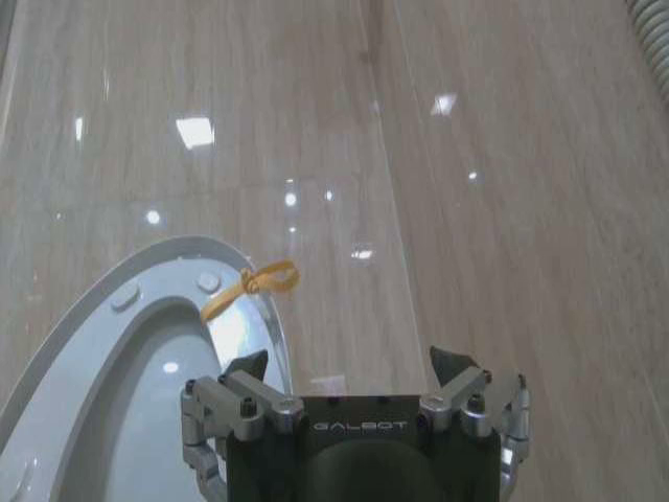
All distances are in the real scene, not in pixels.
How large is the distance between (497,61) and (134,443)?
2.028ft

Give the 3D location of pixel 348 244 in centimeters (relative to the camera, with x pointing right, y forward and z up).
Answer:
(2.5, 85.7, 2.7)

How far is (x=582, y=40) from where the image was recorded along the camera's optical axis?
0.289m

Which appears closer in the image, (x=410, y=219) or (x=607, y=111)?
(x=607, y=111)

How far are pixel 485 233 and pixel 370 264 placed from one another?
1.304ft

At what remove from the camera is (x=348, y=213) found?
34.84 inches

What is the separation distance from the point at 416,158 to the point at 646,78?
0.485 meters

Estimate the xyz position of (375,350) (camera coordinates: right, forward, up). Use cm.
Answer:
(8.5, 77.1, -15.9)

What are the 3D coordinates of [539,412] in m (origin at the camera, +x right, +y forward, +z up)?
(0.228, 0.377, -0.131)

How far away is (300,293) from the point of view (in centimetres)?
80.6

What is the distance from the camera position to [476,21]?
0.455m

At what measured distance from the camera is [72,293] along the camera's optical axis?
0.762 metres

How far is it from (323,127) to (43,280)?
0.746 m

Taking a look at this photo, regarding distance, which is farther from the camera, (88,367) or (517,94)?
(88,367)

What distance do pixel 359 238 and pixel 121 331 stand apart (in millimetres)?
541

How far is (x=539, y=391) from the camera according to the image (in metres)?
0.376

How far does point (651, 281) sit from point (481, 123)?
26.8cm

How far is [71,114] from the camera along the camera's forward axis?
0.910m

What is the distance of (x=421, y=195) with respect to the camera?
27.72 inches

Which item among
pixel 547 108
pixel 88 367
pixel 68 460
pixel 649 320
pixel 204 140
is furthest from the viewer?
pixel 204 140

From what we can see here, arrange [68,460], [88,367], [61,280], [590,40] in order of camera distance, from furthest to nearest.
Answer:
[61,280]
[88,367]
[68,460]
[590,40]

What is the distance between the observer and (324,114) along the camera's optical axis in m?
0.976
